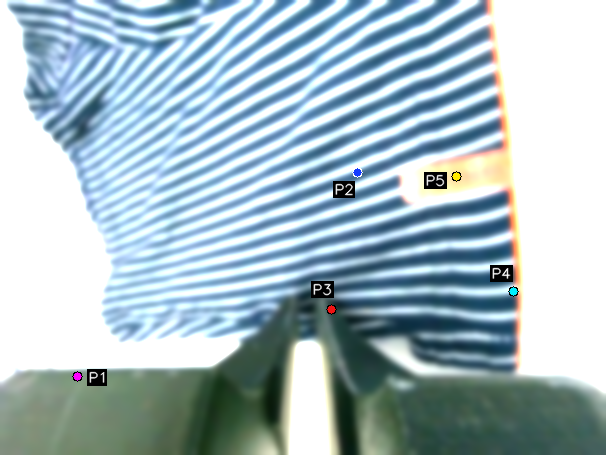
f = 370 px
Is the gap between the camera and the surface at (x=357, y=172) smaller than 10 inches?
Yes

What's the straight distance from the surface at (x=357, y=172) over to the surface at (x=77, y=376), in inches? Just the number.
4.1

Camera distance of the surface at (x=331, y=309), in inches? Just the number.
4.9

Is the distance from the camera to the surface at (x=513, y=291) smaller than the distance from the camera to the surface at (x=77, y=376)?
No

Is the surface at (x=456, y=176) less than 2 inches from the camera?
No

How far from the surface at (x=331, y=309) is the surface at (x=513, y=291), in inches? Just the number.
2.2

